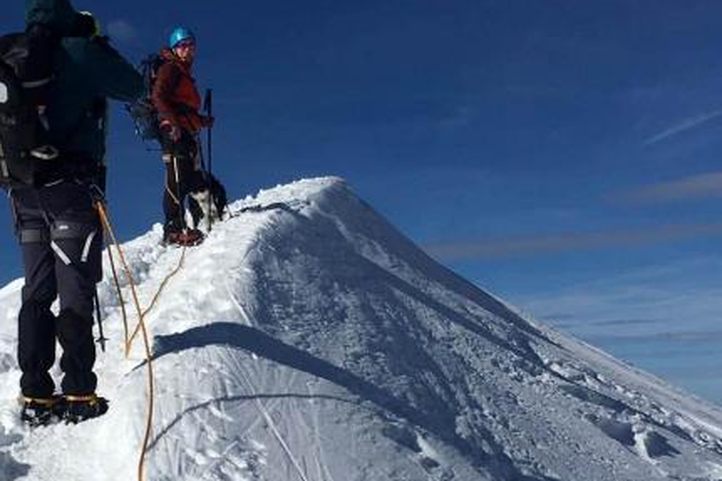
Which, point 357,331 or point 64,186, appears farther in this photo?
point 357,331

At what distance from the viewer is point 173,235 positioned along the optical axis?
1279 cm

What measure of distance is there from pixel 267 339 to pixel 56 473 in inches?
95.6

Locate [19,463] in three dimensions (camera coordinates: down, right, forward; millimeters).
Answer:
(1629, -2488, 5967)

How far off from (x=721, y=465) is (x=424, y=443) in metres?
4.95

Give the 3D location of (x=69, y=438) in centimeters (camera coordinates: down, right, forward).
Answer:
(151, -222, 626)

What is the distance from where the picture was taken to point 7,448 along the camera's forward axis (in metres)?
6.15

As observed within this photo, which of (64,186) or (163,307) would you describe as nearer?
(64,186)

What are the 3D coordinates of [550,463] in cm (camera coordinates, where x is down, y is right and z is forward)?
(203, 170, 829)

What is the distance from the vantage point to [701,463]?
10.2 metres

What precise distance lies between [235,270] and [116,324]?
143 centimetres

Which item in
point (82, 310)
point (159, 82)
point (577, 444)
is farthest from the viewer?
point (159, 82)

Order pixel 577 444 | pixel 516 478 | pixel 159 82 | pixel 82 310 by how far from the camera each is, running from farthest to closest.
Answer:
pixel 159 82 > pixel 577 444 > pixel 516 478 > pixel 82 310

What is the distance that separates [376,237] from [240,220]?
9.19 ft

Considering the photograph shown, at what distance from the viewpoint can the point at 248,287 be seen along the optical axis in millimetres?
8771

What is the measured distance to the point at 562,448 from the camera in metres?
8.78

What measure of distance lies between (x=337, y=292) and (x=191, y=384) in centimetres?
362

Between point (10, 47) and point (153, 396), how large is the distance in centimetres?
289

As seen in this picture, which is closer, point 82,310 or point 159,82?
point 82,310

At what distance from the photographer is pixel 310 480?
5.87 metres

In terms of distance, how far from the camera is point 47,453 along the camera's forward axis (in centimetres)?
611

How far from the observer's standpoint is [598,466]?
8780mm

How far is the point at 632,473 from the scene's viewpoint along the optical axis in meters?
9.00
